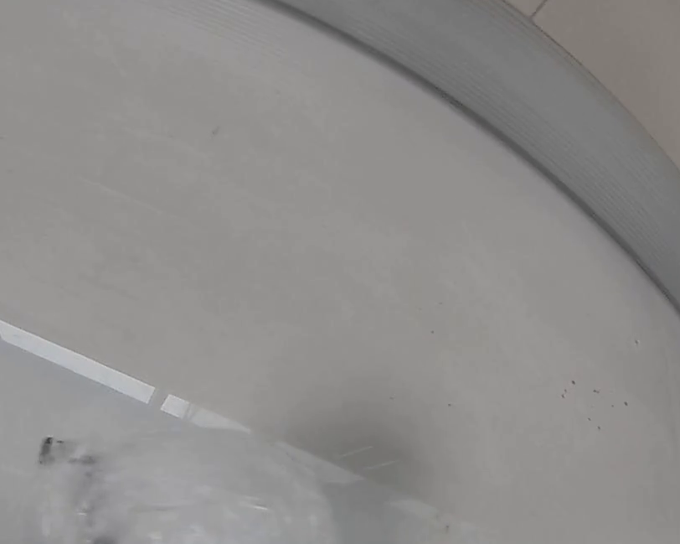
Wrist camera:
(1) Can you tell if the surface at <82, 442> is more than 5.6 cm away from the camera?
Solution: Yes
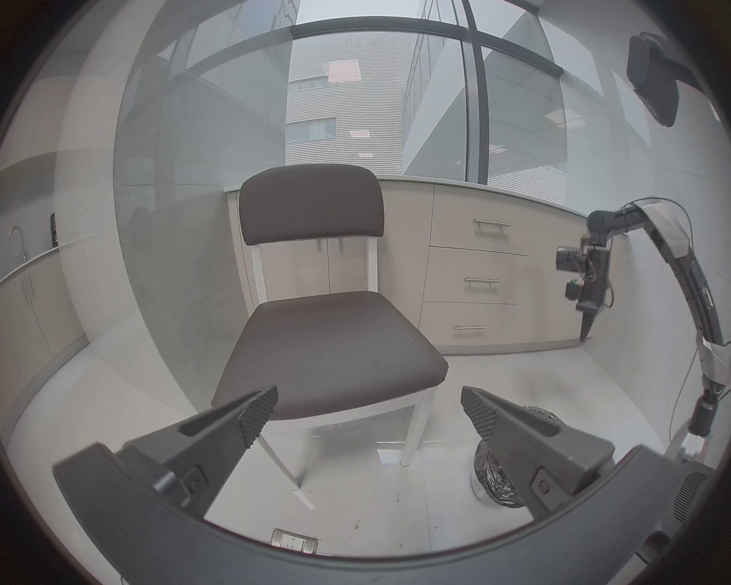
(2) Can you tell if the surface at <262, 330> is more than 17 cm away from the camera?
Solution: Yes
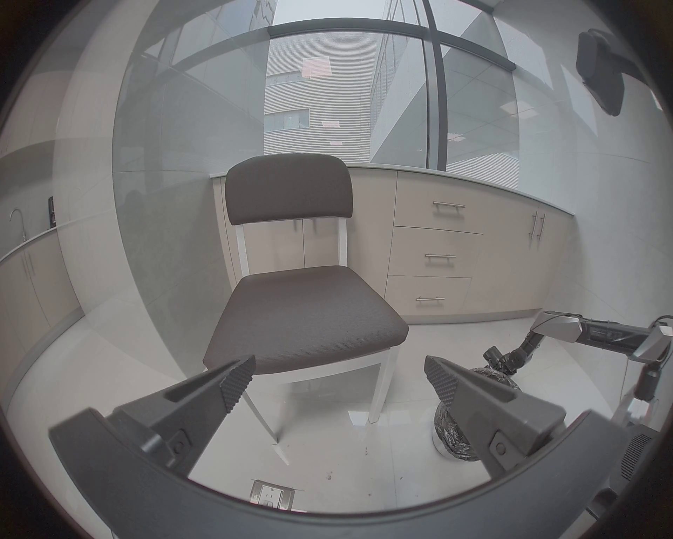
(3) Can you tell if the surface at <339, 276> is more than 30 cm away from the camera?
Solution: Yes
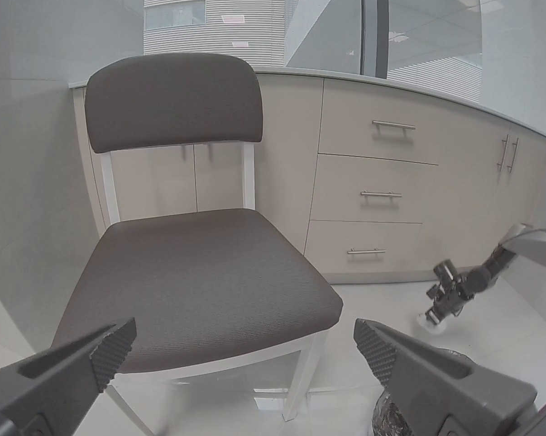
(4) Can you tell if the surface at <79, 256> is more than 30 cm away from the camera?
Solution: Yes
